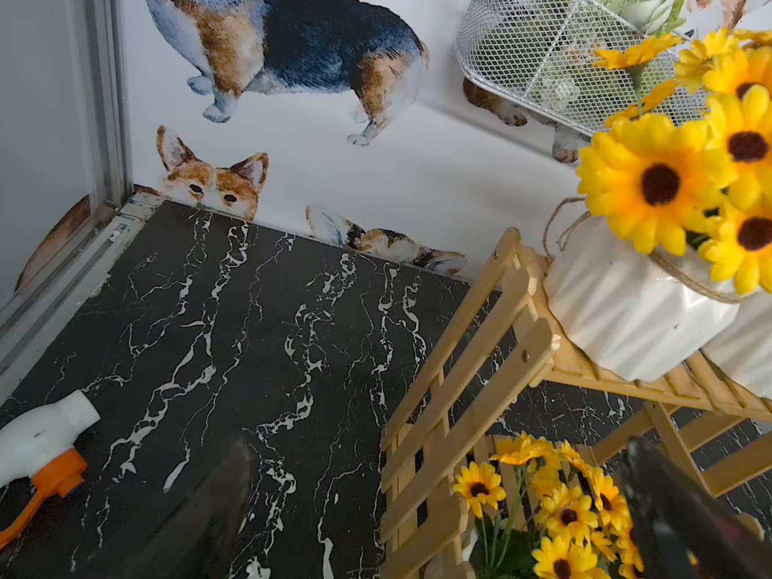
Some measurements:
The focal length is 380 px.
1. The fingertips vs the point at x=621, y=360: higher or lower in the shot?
lower
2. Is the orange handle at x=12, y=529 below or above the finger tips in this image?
below
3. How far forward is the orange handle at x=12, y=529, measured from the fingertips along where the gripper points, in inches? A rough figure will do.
3 inches
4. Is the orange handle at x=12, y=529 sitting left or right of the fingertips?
left
